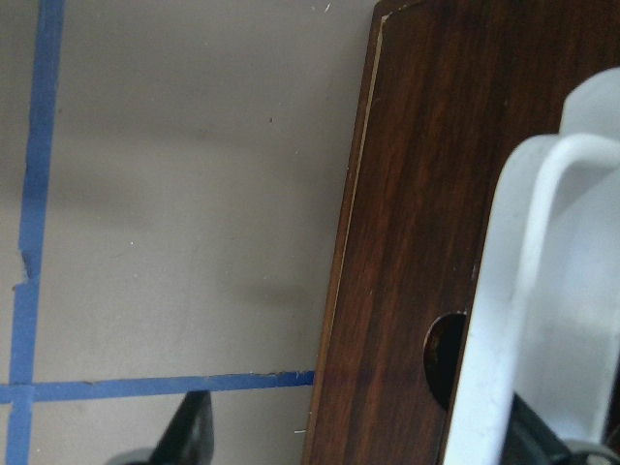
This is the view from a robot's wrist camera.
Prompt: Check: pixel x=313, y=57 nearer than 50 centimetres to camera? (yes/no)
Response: yes

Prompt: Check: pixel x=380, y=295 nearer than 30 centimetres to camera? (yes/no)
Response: yes

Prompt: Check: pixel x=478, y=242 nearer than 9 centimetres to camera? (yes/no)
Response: no

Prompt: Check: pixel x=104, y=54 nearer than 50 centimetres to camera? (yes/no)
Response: yes

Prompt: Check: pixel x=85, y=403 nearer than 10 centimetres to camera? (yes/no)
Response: no

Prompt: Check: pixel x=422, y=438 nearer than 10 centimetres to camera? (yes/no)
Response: no

